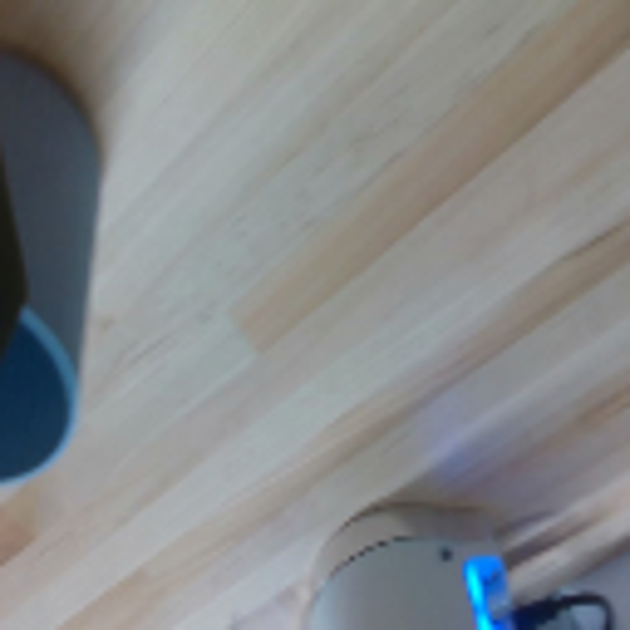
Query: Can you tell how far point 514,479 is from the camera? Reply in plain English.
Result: From the lens, point 514,479 is about 468 mm away.
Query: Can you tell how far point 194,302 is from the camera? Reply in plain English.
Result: From the lens, point 194,302 is about 340 mm away.
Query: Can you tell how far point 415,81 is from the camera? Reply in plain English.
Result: From the lens, point 415,81 is about 285 mm away.
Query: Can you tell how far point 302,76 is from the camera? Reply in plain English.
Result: From the lens, point 302,76 is about 277 mm away.
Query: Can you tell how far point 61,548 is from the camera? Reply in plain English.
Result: From the lens, point 61,548 is about 448 mm away.
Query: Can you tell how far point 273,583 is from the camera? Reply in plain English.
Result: From the lens, point 273,583 is about 509 mm away.
